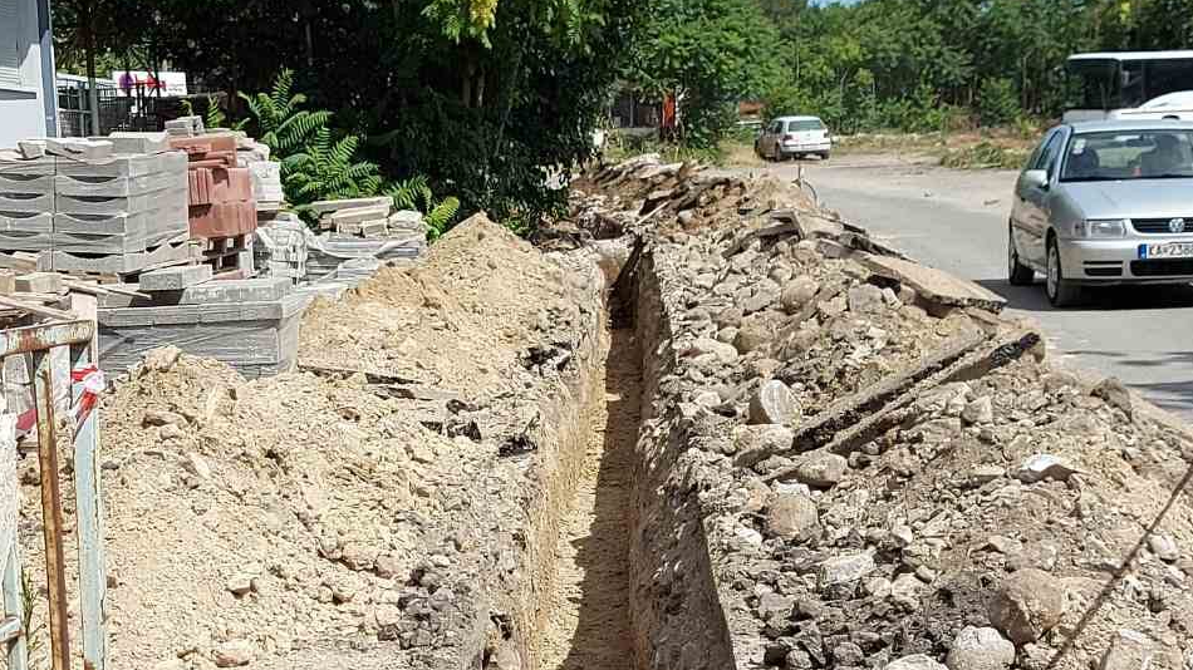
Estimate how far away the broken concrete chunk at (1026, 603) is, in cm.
603.9
